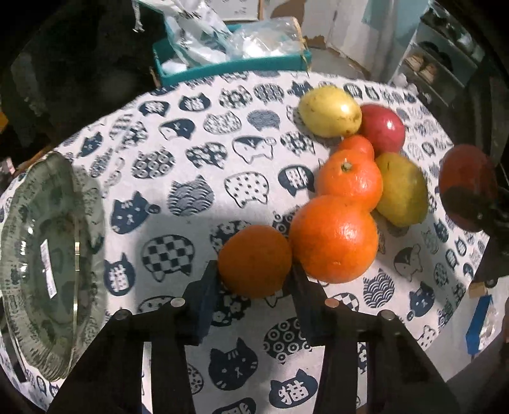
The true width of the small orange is 1.6 in.
